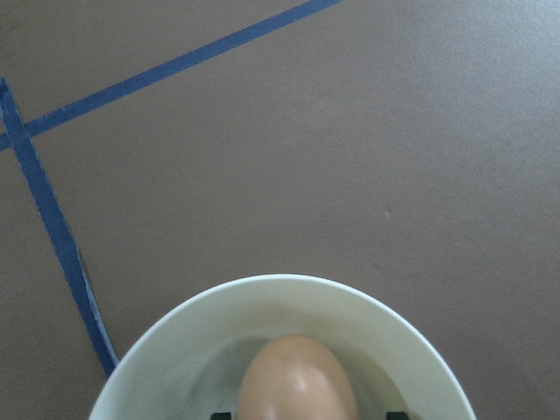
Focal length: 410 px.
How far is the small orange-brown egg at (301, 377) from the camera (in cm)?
15.8
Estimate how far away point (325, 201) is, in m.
0.203
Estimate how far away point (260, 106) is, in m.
0.224
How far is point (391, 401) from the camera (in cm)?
16.2
